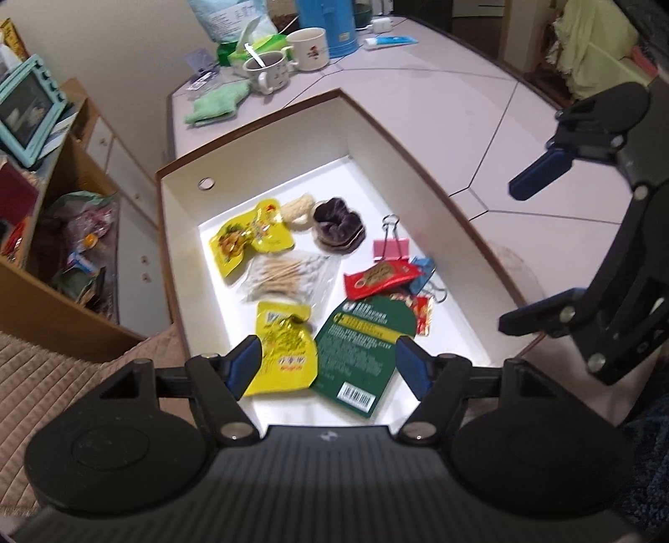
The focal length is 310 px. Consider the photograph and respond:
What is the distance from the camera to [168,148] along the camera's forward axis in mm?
533

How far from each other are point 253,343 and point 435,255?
0.766 feet

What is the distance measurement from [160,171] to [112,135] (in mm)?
1099

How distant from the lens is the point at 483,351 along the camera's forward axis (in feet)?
0.93

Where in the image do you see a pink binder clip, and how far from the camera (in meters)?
(391, 248), 0.339 meters

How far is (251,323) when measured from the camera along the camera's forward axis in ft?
1.10

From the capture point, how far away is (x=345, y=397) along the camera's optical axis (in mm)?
250

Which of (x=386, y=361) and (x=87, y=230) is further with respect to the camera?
(x=87, y=230)

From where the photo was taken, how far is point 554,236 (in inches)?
13.03

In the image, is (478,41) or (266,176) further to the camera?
(478,41)

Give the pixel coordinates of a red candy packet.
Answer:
(381, 277)

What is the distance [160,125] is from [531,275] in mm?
1437

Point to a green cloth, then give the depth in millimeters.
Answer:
(214, 104), 532 millimeters

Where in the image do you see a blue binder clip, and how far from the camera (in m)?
(423, 267), 0.322 m

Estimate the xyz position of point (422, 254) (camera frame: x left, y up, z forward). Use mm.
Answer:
(-106, 13, 342)

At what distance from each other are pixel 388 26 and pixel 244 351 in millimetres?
861

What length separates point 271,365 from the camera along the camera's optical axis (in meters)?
0.29

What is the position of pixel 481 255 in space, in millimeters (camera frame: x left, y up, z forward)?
(-119, 8, 221)

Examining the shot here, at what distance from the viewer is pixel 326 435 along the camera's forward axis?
6.0 cm

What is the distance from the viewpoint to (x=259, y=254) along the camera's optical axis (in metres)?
0.36

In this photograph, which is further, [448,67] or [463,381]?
[448,67]

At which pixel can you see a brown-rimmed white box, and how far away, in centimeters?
[271, 154], 37.3 centimeters
